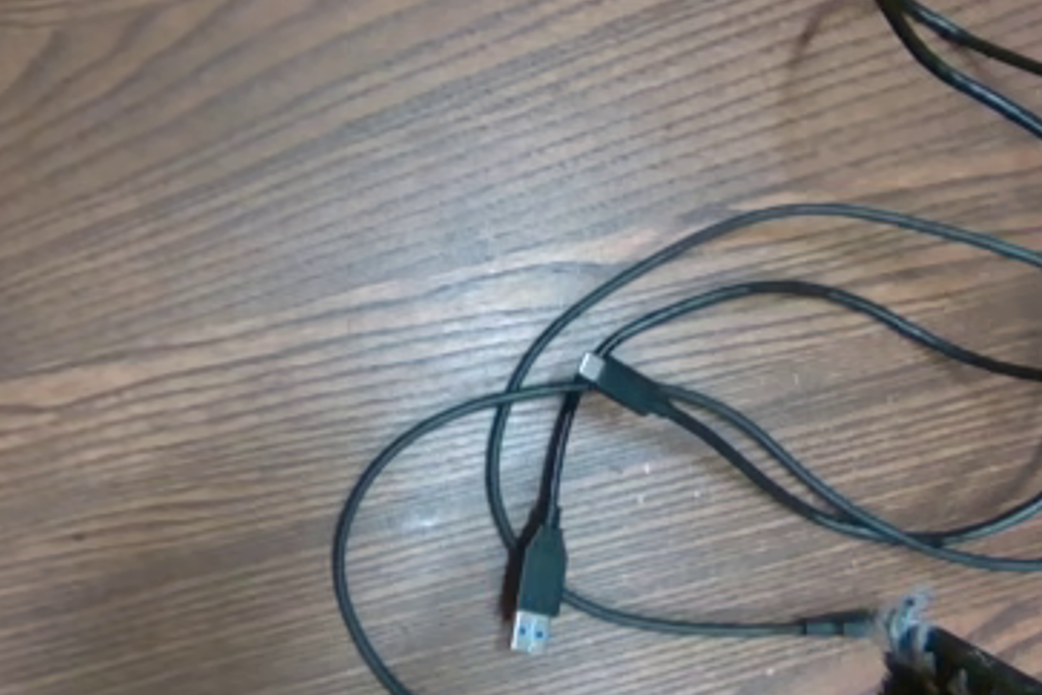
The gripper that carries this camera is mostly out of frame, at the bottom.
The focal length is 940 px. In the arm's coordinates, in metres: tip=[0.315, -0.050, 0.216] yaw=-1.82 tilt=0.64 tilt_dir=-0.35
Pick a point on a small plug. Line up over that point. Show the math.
Small plug: pixel (543, 555)
Spot straight below the gripper: (386, 550)
Offset right in the image ≈ 0.052 m
Offset up in the image ≈ -0.001 m
Image right, in the arm's axes = (cos(yaw), sin(yaw)) = (cos(-1.82), sin(-1.82)) = (-0.247, -0.969)
Image up, in the arm's axes = (-sin(yaw), cos(yaw)) = (0.969, -0.247)
Move = offset right · image right + offset up · image up = 0.052 · (-0.247, -0.969) + (-0.001) · (0.969, -0.247) = (-0.014, -0.050) m
New position = tip + move = (0.315, -0.050) + (-0.014, -0.050) = (0.301, -0.100) m
Length of the move = √((-0.014)² + (-0.050)²) = 0.052 m
Lined up before moving (within 0.02 m)? 0.052 ≥ 0.02, so no
